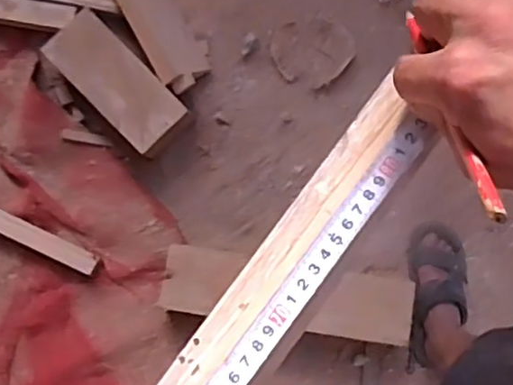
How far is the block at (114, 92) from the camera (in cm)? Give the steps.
Opposite edges: (62, 27), (169, 137)
Real size ≈ 28.3 cm
Size in the image = √((169 − 62)² + (137 − 27)²) = 153 px
Focal length ≈ 650 px
Distance from the camera = focal length × real size / size in the image = 650 × 28.3 / 153 = 120.2 cm
